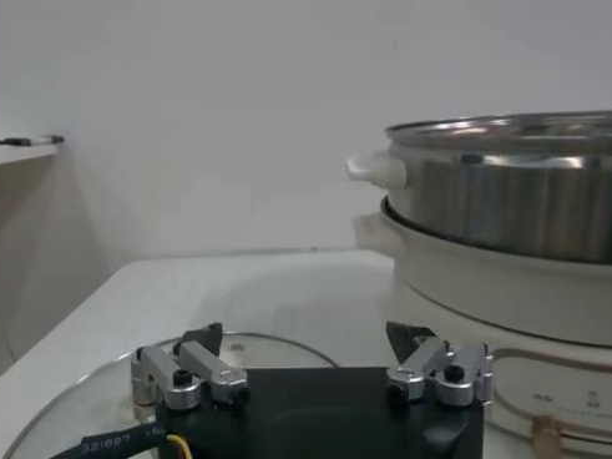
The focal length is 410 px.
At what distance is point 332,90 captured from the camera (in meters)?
0.643

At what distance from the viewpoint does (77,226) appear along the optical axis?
70.4cm

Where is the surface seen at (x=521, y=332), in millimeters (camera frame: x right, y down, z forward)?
(146, 70, 285)

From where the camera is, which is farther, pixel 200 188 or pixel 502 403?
pixel 200 188

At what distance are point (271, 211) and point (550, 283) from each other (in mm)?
490

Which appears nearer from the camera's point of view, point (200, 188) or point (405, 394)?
point (405, 394)

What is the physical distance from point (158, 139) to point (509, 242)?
56.6cm

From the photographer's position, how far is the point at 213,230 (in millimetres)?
707

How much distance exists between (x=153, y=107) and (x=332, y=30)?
30.4 centimetres

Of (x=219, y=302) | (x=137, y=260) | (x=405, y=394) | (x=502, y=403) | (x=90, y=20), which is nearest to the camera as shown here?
(x=405, y=394)

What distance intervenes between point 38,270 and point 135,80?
0.394 meters

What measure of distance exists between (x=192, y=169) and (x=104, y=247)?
22.1 cm

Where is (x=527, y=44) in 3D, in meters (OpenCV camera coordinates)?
(0.328, -0.274, 0.622)

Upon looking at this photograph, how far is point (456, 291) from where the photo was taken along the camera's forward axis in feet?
1.006

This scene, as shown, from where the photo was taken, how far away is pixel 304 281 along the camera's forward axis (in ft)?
1.968

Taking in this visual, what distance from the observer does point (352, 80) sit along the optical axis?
63.9cm

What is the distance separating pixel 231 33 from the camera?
2.031ft

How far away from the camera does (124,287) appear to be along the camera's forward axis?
599 millimetres

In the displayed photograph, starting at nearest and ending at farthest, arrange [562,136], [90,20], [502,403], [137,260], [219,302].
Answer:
[562,136] → [502,403] → [219,302] → [90,20] → [137,260]

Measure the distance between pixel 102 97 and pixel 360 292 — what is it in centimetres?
50.9

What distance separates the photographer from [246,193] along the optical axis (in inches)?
27.13

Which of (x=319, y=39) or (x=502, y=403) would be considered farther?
(x=319, y=39)

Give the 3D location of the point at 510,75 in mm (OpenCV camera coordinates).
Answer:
(309, -233, 635)
